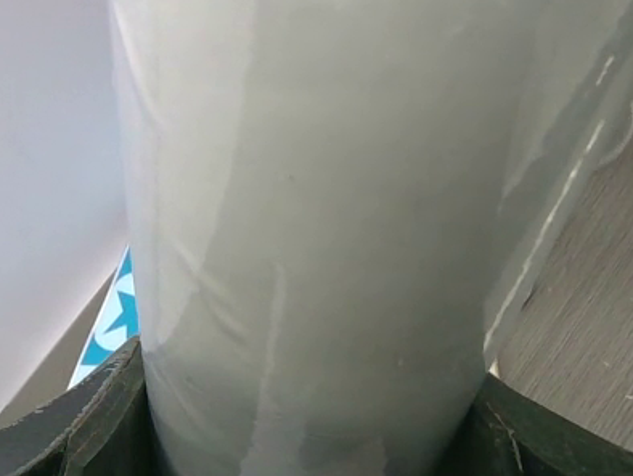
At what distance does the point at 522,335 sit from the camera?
0.389m

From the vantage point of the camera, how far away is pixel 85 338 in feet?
2.168

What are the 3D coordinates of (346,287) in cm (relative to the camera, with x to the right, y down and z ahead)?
(0.3, 0.6, 7.1)

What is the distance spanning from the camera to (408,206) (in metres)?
0.066

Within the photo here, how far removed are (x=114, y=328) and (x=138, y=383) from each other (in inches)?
21.00

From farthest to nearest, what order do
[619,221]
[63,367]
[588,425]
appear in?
[63,367] > [619,221] > [588,425]

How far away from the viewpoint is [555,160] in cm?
6.8

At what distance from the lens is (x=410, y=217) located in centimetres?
6.6

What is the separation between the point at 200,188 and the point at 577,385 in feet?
1.107

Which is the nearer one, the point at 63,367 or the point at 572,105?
the point at 572,105

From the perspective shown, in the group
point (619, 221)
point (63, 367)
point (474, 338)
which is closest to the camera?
point (474, 338)

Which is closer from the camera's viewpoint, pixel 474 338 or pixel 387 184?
pixel 387 184

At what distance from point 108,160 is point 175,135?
0.677m

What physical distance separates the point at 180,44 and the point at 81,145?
26.36 inches

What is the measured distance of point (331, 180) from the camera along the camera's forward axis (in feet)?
0.210

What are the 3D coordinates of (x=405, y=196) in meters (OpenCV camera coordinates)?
(0.009, -0.004, 0.065)

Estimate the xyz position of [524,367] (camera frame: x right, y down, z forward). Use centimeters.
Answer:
(12.5, 7.8, 37.6)

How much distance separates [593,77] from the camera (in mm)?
63

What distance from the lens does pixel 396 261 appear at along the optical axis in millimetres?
70

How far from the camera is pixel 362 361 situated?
0.259 feet

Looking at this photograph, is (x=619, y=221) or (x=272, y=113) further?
(x=619, y=221)

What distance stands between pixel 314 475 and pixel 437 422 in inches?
0.82

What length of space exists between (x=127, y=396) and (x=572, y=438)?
7.1cm
